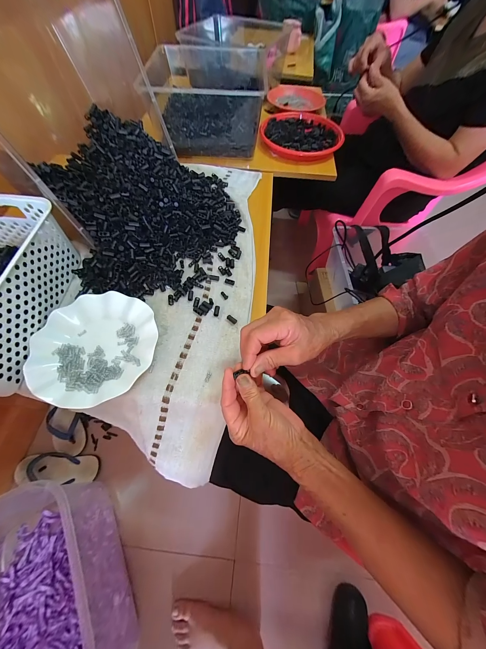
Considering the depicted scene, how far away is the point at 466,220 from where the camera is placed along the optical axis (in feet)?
2.343

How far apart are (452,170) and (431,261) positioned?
0.900ft

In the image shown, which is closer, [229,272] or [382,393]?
[382,393]

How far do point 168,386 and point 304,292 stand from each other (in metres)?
0.838

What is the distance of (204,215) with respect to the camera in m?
0.479

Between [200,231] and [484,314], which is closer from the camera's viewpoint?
[484,314]

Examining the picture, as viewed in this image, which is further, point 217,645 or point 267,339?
point 217,645

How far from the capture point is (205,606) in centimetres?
56.5

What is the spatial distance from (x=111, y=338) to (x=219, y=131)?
0.581 m

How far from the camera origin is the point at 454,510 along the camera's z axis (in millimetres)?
183

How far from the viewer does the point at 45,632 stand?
1.635 ft

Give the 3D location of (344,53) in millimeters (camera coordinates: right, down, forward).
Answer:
(544, -1447, 1211)

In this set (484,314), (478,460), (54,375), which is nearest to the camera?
(478,460)

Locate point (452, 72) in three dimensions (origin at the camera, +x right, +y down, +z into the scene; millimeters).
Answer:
(542, -652, 586)

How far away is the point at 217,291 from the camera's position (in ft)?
1.392

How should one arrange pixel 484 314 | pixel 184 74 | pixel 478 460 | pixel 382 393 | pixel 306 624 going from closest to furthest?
1. pixel 478 460
2. pixel 484 314
3. pixel 382 393
4. pixel 306 624
5. pixel 184 74

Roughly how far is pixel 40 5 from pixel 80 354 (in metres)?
0.541

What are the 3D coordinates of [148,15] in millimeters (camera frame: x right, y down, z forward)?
(-467, -1529, 1122)

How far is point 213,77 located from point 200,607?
155.2 centimetres

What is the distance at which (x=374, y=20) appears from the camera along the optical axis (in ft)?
3.667

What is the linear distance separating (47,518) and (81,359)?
0.632 m

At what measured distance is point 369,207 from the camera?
67.8 cm

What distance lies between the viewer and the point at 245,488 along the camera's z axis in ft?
1.259
